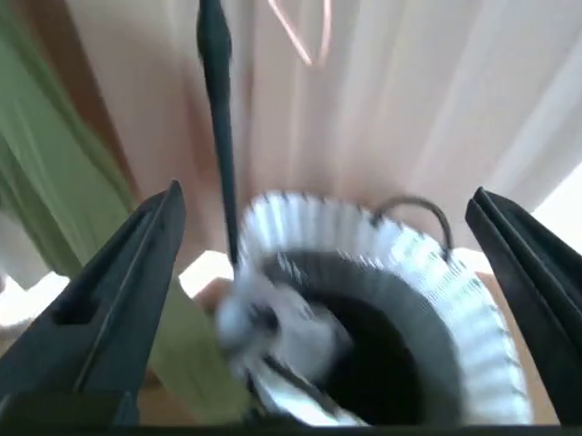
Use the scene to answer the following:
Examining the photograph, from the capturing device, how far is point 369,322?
897mm

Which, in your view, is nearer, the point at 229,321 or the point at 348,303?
the point at 229,321

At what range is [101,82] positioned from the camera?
0.58 meters

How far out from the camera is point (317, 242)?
2.619 ft

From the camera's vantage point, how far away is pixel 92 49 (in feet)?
1.76

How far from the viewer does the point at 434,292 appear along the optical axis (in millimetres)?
711

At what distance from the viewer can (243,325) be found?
50.5 centimetres

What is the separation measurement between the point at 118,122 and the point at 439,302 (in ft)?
2.09

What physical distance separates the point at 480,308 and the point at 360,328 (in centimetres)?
31.1

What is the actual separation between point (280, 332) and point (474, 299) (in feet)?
1.14

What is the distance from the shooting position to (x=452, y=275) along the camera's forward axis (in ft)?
2.18

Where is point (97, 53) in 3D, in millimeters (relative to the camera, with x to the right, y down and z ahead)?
(-266, -227, 544)

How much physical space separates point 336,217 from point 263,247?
0.493 ft

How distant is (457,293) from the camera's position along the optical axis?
668 mm

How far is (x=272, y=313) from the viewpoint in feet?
1.65

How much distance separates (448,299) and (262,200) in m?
0.38

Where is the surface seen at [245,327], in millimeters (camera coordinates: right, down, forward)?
(-58, 142, 506)

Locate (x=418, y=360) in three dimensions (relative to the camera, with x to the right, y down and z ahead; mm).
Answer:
(269, 299, 812)

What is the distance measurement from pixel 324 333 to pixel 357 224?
259 millimetres
